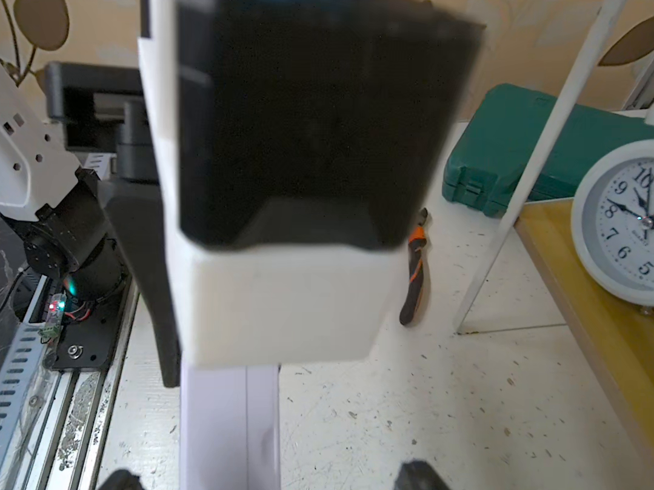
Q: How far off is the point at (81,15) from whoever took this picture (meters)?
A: ~0.536 m.
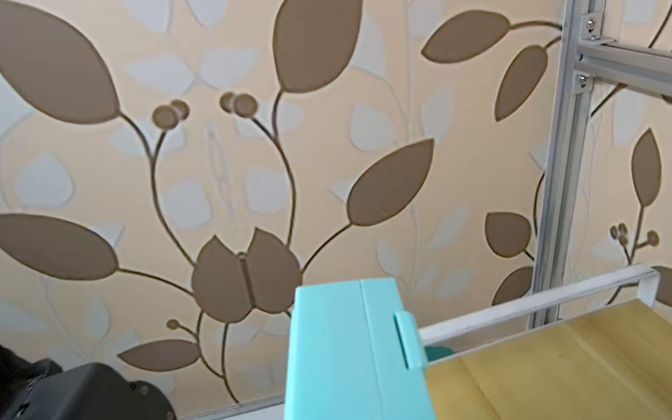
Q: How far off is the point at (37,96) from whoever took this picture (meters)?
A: ~0.491 m.
